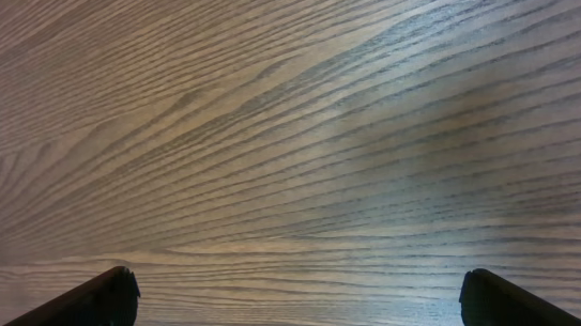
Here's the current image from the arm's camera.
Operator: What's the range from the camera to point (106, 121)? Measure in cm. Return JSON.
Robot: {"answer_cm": 29.8}
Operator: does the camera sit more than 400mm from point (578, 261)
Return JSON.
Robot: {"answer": false}
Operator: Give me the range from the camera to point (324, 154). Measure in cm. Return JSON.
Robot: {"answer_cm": 22.7}
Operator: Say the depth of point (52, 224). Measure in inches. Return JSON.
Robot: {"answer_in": 14.4}
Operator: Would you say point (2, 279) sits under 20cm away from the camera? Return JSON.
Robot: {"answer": false}
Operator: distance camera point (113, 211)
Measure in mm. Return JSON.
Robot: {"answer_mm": 322}
